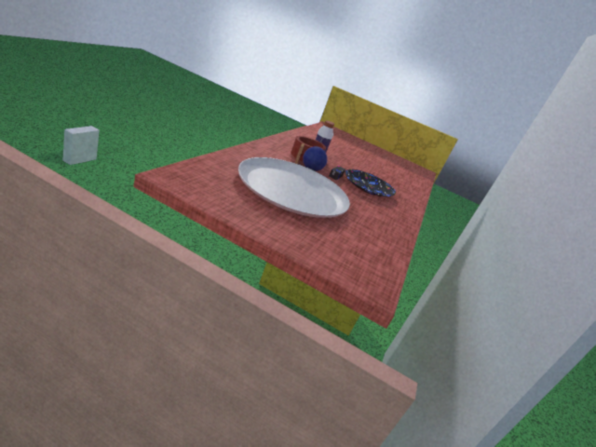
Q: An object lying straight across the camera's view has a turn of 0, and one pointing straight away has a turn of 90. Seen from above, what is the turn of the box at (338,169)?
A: 64 deg.
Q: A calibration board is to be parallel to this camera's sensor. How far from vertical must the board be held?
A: 27 deg.
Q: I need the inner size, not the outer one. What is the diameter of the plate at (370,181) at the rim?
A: 14.7 cm.
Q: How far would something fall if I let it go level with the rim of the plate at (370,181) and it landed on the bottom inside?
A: 1.6 cm.
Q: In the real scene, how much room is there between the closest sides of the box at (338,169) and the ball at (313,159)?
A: 1.9 cm.
